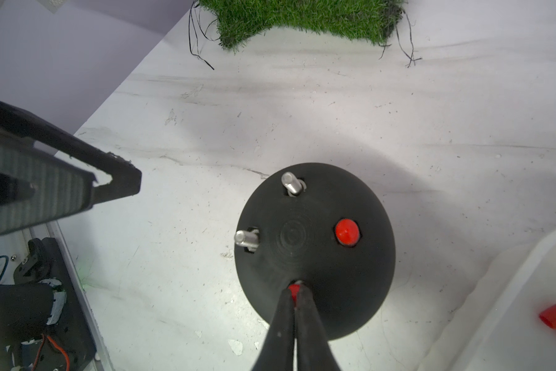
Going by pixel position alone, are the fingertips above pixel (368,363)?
Yes
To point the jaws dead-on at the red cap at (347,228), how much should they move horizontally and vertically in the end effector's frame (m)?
Right by 0.027m, up by 0.021m
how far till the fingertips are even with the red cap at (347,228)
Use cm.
2.2cm
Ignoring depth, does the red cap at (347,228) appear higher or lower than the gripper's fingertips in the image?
Higher
